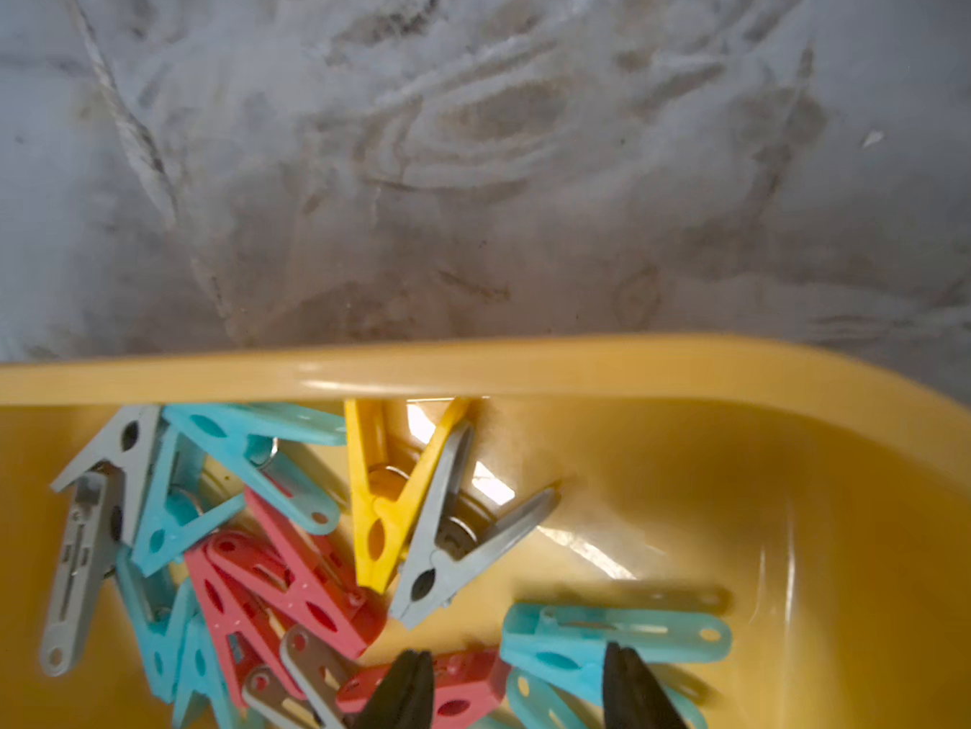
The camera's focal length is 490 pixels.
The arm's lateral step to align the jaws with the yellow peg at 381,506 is 1.4 inches left.
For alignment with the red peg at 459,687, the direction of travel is left.
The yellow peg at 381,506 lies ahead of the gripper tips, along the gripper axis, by 1.5 inches.
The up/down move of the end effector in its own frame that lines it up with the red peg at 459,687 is 1.5 inches down.
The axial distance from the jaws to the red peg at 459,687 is 0.9 inches.
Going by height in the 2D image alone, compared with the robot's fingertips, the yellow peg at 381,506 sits higher.
